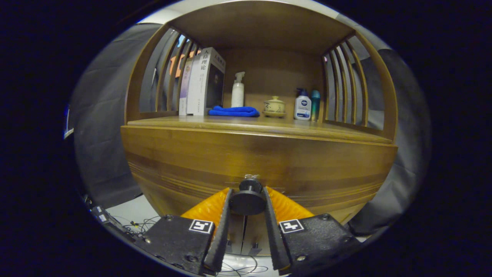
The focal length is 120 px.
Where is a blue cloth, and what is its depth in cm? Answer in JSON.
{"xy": [246, 112], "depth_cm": 33.7}
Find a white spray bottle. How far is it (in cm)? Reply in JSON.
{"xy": [238, 87], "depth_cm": 40.5}
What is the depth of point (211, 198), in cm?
10.7
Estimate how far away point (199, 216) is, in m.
0.07
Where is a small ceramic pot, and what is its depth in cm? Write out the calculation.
Location: (274, 105)
Edge pixels: (264, 104), (285, 104)
Span in pixels = 285 - 264 = 21 px
Real span ≈ 6.8 cm
Depth = focal length * real span / span in pixels = 120 * 6.8 / 21 = 38.9 cm
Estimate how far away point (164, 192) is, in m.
0.16
